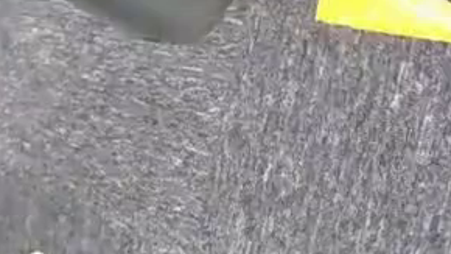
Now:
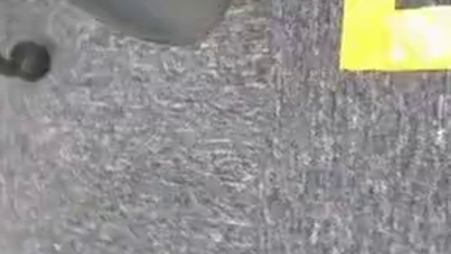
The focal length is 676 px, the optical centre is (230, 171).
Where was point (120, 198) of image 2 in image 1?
[92, 108]
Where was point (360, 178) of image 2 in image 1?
[316, 127]
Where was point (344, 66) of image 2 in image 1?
[319, 17]
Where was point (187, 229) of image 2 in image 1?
[150, 149]
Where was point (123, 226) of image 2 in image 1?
[91, 136]
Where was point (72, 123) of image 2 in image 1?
[54, 27]
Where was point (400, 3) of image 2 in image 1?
out of view
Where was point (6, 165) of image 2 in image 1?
out of view
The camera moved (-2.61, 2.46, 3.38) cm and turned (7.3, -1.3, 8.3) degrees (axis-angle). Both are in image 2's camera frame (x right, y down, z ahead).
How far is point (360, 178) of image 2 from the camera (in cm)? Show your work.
Match in image 1: (316, 127)
Lens distortion: small
Corrected for the turn = (316, 127) rotated by (-7.3, 1.3, -8.3) degrees = (330, 200)
Disparity in x = 330 - 360 = -30 px
Pixels from centre = 330 - 230 = 100 px
Depth = (focal length * move right - pixels from centre * move ahead) / disparity = (676 * (-2.61) - 100 * 3.38) / (-30) = (-1764.36 - 338) / (-30) = -2102.36 / (-30) = 70.1 cm
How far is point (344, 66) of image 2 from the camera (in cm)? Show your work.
Match in image 1: (319, 17)
Lens distortion: small
Corrected for the turn = (319, 17) rotated by (-7.3, 1.3, -8.3) degrees = (316, 93)
Disparity in x = 316 - 344 = -28 px
Pixels from centre = 316 - 230 = 86 px
Depth = (focal length * move right - pixels from centre * move ahead) / disparity = (676 * (-2.61) - 86 * 3.38) / (-28) = (-1764.36 - 290.68) / (-28) = -2055.04 / (-28) = 73.4 cm
